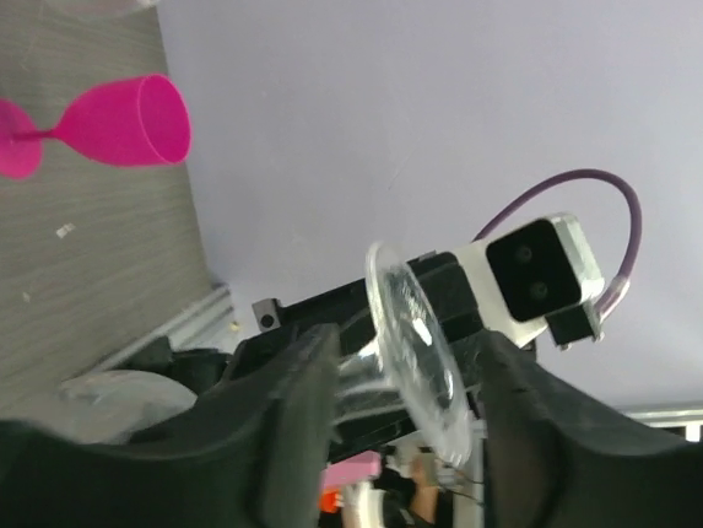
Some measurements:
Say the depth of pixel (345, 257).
The depth is 89.2 cm.
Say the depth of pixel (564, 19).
The depth is 73.4 cm.
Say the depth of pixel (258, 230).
The depth is 91.2 cm.
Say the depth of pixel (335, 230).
The depth is 88.4 cm.
